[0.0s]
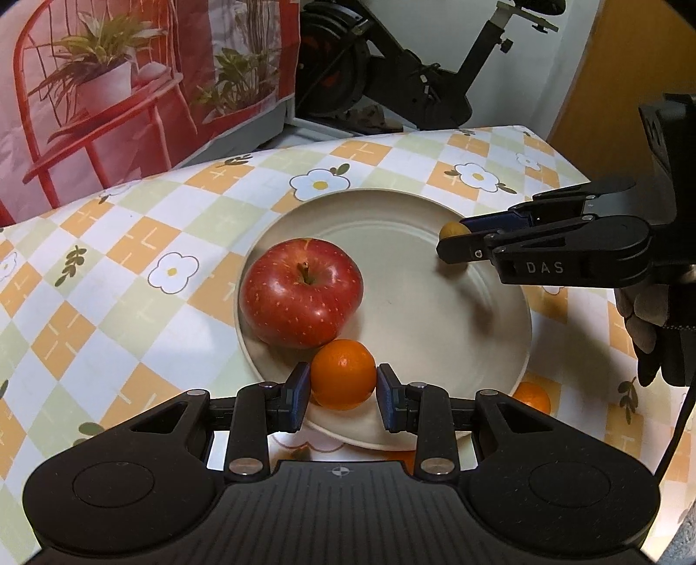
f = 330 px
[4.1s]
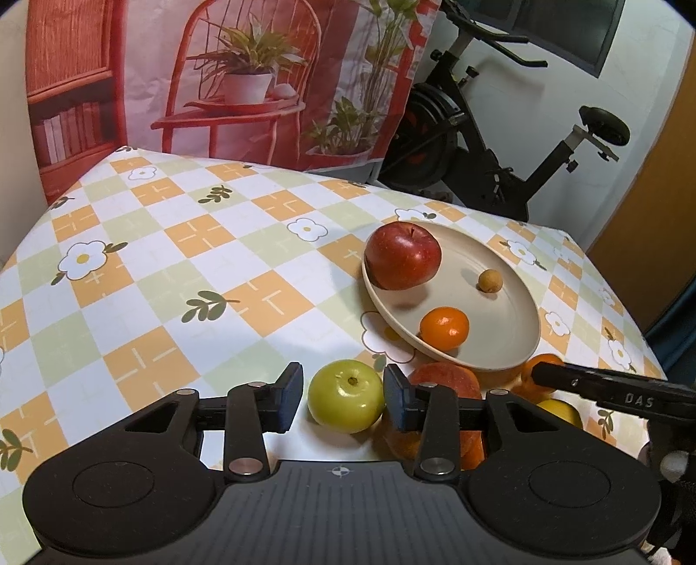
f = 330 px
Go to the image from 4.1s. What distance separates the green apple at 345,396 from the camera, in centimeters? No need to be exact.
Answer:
roughly 18cm
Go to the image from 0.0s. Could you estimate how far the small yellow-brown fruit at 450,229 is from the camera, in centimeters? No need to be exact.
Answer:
roughly 23cm
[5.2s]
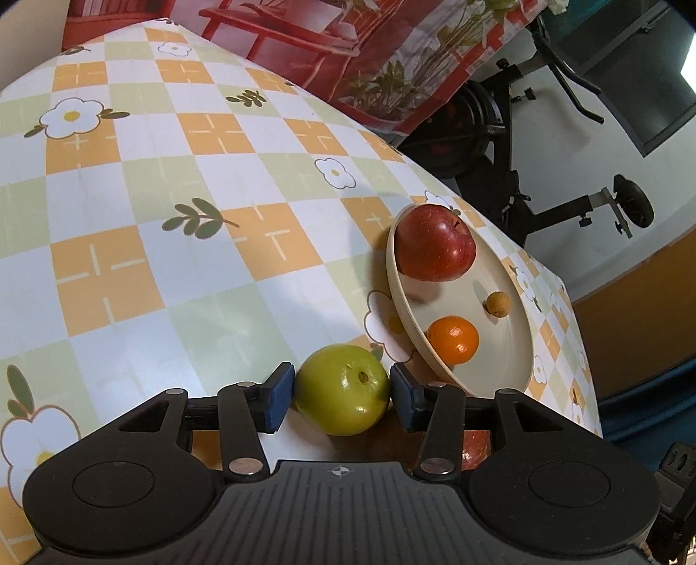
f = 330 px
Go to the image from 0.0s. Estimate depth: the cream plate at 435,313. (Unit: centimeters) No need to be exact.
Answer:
roughly 22cm
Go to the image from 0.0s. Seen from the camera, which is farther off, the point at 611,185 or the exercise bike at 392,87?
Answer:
the exercise bike at 392,87
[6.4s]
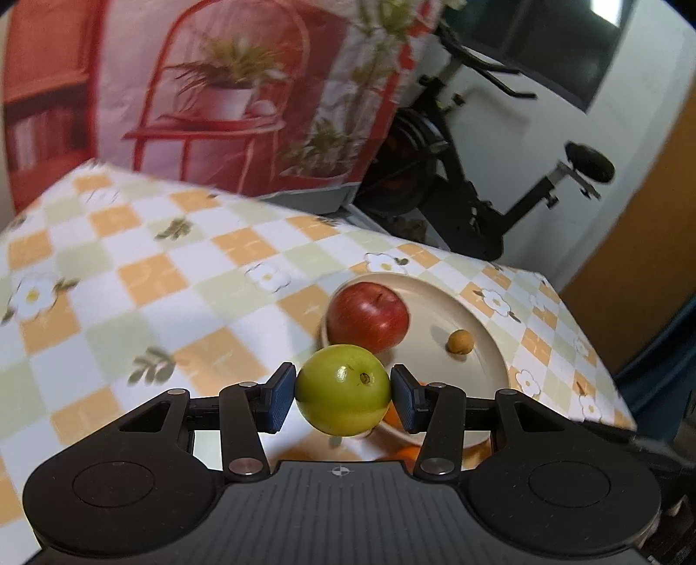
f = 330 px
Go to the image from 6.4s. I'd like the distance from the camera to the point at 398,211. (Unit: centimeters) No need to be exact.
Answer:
roughly 139cm
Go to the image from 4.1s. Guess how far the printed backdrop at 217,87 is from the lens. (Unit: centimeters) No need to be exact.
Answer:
roughly 62cm
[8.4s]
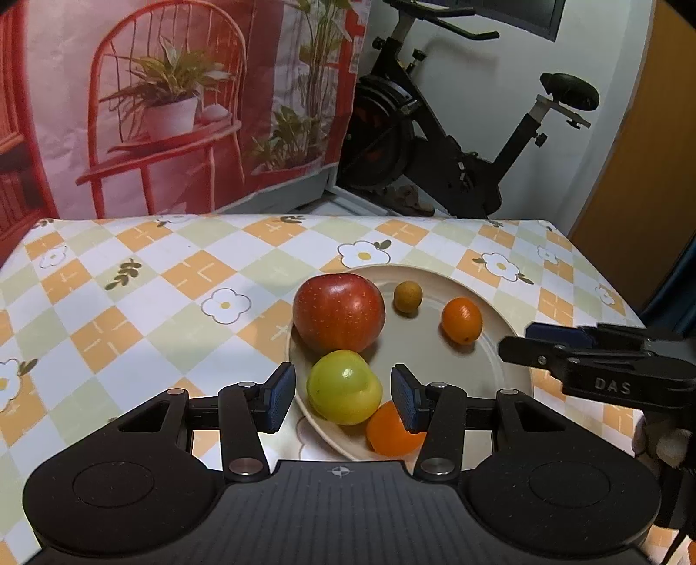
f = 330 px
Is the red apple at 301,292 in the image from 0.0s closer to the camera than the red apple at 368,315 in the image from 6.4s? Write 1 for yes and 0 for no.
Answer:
1
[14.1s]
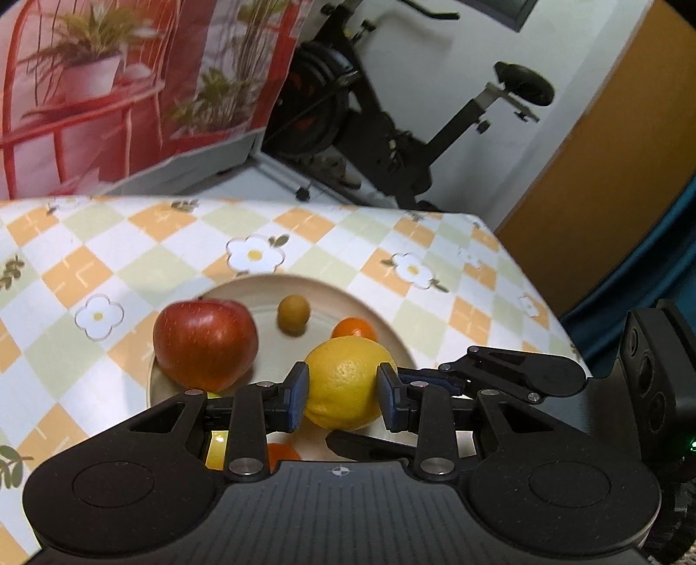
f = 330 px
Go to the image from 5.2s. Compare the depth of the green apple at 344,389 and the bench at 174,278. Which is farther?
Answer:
the bench
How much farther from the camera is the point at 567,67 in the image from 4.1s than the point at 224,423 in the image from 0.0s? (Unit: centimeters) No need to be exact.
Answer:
78cm
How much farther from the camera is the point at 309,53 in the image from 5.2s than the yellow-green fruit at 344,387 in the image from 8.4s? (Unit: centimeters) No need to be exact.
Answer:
47cm
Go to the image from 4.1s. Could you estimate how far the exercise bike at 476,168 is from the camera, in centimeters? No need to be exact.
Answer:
roughly 117cm
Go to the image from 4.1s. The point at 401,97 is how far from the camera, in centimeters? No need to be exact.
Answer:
roughly 110cm
